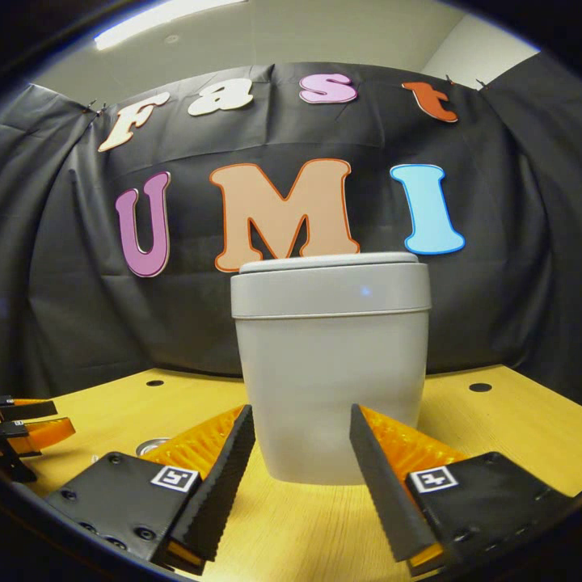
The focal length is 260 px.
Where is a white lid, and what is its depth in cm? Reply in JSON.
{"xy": [363, 284], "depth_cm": 21.3}
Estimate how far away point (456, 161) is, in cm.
57.3
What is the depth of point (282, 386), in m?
0.234
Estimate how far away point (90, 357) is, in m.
0.631
